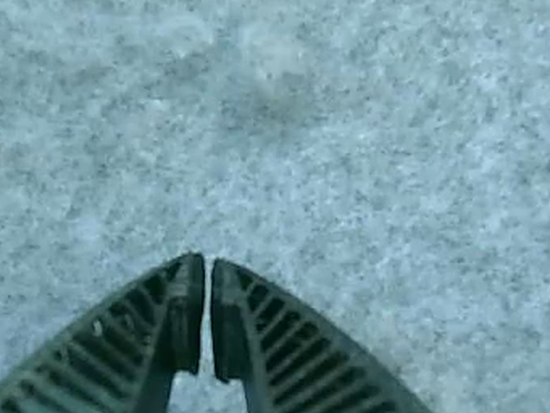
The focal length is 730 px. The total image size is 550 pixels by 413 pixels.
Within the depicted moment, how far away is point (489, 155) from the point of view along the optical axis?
145 millimetres

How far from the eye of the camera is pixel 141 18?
14.9cm

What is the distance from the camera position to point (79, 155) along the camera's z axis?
0.146 meters

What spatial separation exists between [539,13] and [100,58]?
91mm

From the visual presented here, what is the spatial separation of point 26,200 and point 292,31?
0.064 m

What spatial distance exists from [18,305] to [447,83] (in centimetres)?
9.6

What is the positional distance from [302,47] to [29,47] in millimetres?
57

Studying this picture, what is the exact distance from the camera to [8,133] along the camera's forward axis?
0.481 feet

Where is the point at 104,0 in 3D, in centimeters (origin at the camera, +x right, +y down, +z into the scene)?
(-3.6, -4.3, 14.9)

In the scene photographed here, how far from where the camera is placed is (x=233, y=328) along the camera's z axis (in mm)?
112

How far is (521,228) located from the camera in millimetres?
144

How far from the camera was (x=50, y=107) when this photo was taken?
14.7 cm

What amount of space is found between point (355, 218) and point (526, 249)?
0.109ft

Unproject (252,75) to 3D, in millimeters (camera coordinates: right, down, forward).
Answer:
(-5, -27, 147)

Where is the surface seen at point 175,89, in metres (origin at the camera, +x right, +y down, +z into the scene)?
(-0.021, -0.024, 0.147)

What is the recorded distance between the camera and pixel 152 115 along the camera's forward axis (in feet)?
0.481

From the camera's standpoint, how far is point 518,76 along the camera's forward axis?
0.147 meters
